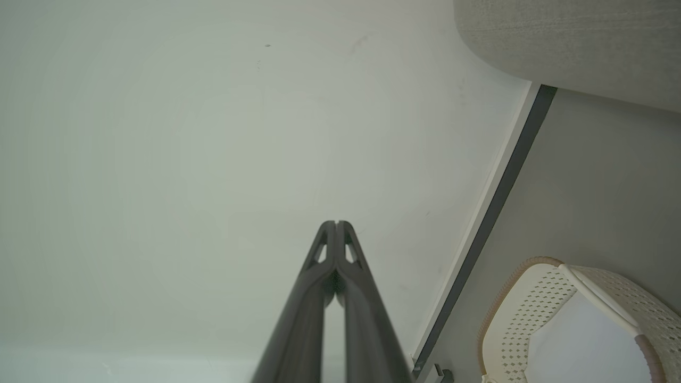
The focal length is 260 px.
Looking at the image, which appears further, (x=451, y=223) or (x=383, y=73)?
(x=451, y=223)

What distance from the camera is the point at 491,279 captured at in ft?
2.31

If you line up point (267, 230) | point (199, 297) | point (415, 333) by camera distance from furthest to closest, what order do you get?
1. point (415, 333)
2. point (199, 297)
3. point (267, 230)

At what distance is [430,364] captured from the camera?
100.1cm

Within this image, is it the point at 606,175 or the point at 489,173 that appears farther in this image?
the point at 489,173

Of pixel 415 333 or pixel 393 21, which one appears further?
pixel 415 333

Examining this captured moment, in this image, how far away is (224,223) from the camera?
0.65 m

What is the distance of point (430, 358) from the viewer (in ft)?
3.30

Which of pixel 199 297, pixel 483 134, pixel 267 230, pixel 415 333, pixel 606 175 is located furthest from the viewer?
pixel 415 333

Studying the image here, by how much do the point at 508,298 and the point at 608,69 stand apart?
16.14 inches

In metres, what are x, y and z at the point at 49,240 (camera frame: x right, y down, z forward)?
(-0.750, 0.077, 0.632)

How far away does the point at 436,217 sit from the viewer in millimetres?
687

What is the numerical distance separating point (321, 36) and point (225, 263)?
60.0 centimetres

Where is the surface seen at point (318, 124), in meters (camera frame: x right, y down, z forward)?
(-0.042, -0.181, 0.542)

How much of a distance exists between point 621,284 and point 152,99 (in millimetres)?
845

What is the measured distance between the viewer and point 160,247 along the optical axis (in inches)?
26.67

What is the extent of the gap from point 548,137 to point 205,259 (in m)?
0.89

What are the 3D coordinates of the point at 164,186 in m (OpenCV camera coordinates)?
(-0.401, -0.055, 0.591)

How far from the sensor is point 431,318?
897 mm

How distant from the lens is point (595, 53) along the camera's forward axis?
178 mm

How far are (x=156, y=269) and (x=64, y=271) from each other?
0.859ft

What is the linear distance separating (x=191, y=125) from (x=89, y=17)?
0.761 ft

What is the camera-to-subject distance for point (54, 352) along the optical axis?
34.87 inches
